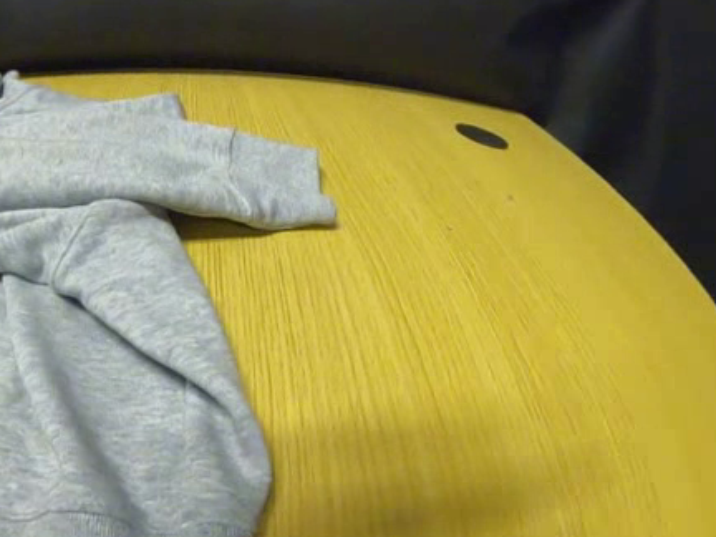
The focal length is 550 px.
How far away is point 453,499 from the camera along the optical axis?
0.173m

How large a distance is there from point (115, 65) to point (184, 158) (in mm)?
311

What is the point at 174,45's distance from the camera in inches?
20.08

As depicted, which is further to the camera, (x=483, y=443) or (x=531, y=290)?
(x=531, y=290)

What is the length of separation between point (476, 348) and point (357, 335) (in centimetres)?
6.0

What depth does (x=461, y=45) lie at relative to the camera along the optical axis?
609 millimetres

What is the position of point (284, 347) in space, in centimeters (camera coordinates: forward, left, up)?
(21.0, 2.9, -3.6)

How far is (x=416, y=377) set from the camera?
0.715 ft

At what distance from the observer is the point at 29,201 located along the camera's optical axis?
20.0 centimetres

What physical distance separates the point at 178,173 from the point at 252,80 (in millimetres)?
313

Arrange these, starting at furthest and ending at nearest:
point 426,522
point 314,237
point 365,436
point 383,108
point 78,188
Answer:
point 383,108
point 314,237
point 78,188
point 365,436
point 426,522

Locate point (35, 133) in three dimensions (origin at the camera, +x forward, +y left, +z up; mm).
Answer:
(268, 181, 100)

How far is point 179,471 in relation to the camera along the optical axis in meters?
0.147

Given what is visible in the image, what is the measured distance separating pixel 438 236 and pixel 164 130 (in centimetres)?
18.5

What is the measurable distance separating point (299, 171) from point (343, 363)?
161 mm

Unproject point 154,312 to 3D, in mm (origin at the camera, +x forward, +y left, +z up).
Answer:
(190, 77, -19)

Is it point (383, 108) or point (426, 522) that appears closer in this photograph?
point (426, 522)

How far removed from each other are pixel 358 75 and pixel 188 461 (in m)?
0.556

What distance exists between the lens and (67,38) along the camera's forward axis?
1.514 ft

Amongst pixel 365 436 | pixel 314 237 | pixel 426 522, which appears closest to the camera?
pixel 426 522

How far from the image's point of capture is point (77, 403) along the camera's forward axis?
0.152 metres

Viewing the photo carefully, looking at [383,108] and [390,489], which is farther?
[383,108]

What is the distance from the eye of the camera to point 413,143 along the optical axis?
0.458 metres
